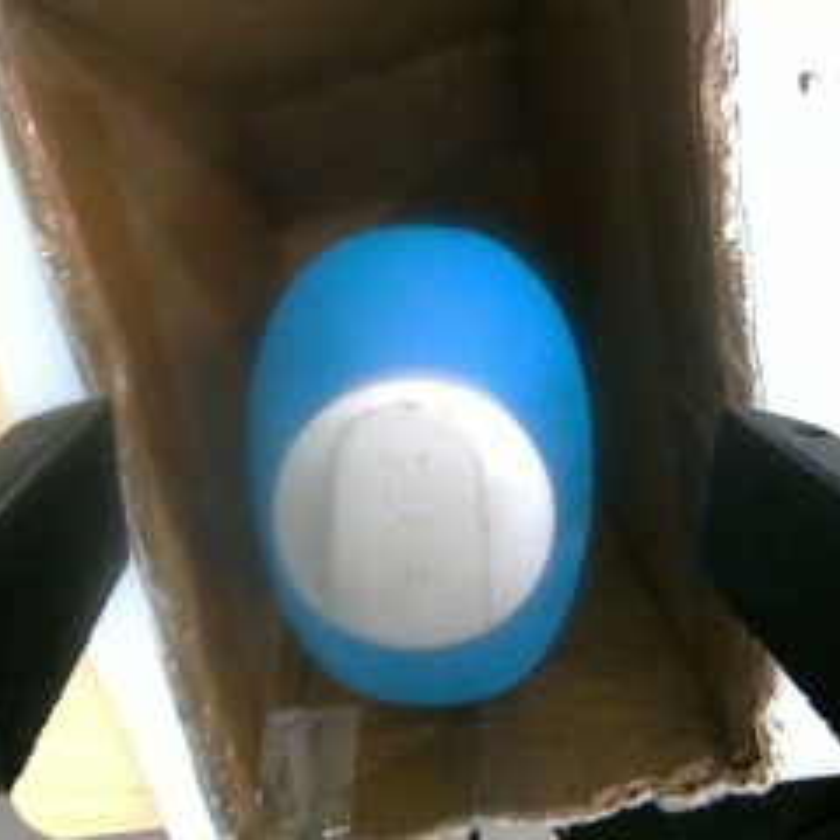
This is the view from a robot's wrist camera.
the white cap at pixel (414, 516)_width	0.033m
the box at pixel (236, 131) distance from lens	0.232m
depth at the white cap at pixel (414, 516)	0.087m
